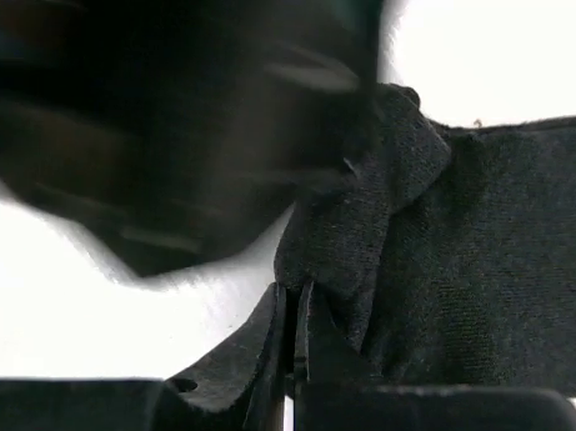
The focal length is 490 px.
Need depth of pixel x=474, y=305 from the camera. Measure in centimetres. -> 14.9 cm
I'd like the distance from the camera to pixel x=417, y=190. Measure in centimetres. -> 14.9 cm
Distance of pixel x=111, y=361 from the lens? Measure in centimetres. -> 16.2 cm
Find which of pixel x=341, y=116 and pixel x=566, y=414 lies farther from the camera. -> pixel x=341, y=116
